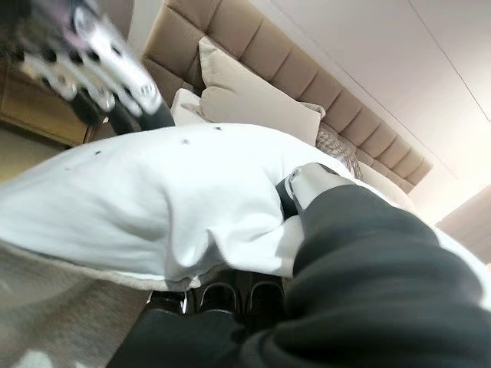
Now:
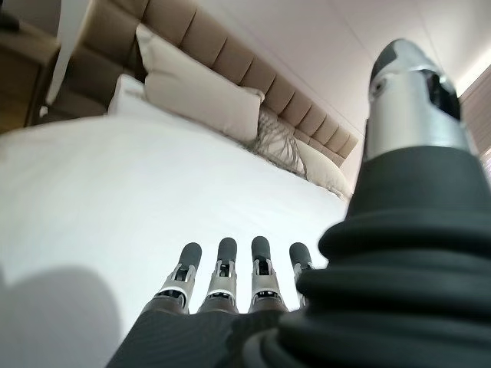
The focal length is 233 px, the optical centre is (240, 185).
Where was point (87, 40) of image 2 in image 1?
[152, 52]
